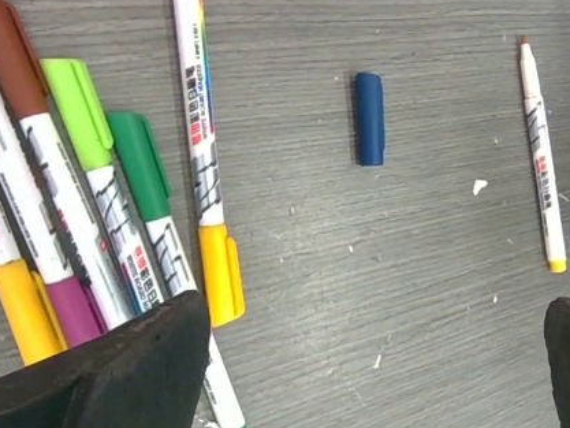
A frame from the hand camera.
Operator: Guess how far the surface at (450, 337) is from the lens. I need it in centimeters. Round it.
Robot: About 30 centimeters.
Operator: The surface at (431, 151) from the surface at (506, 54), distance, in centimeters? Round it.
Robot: About 7 centimeters.
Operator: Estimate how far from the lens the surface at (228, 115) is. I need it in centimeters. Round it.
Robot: About 25 centimeters.
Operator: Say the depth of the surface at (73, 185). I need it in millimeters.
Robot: About 223 millimeters.
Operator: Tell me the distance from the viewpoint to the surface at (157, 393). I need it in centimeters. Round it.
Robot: About 12 centimeters.
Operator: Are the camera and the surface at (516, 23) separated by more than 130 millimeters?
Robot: Yep.
